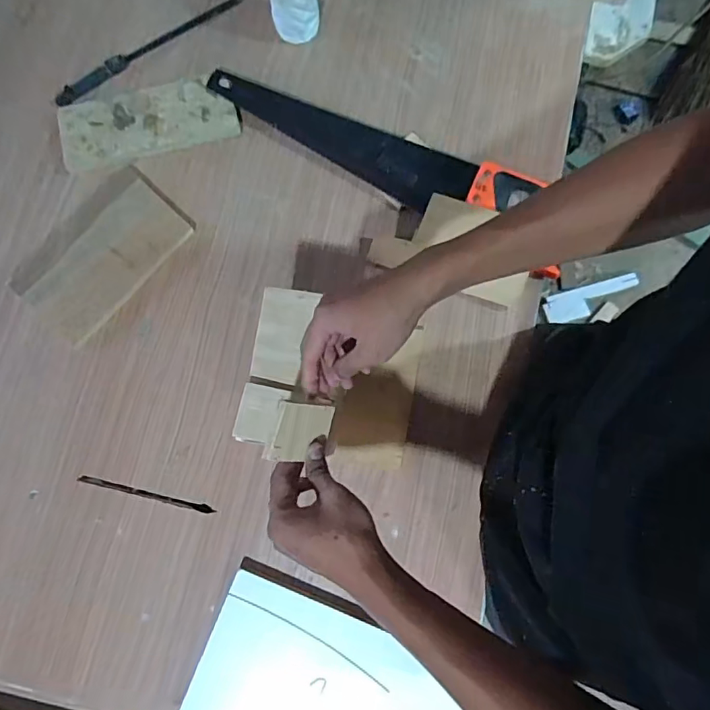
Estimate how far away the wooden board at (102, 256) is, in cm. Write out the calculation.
Endpoints: (37, 316), (162, 192)
Actual span ~ 23.1 cm
Apparent span = sqrt((162 - 37)**2 + (316 - 192)**2) = 176 px
Focal length ~ 510 px
Distance = focal length * actual span / apparent span = 510 * 23.1 / 176 = 66.9 cm
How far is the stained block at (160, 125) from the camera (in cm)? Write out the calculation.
Endpoints: (60, 145), (234, 105)
Actual span ~ 24.5 cm
Apparent span = sqrt((234 - 60)**2 + (145 - 105)**2) = 179 px
Distance = focal length * actual span / apparent span = 510 * 24.5 / 179 = 69.8 cm
